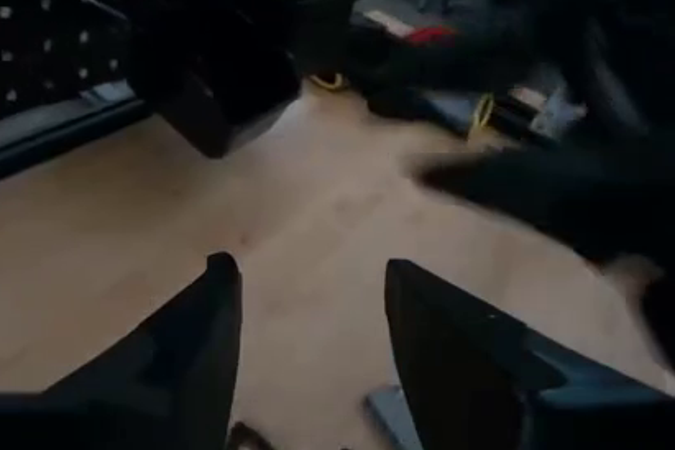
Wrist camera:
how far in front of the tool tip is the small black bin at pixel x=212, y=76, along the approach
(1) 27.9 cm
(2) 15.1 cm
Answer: (1) 27.9 cm
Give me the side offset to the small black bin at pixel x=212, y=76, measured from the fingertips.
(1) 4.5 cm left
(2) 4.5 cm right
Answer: (1) 4.5 cm left
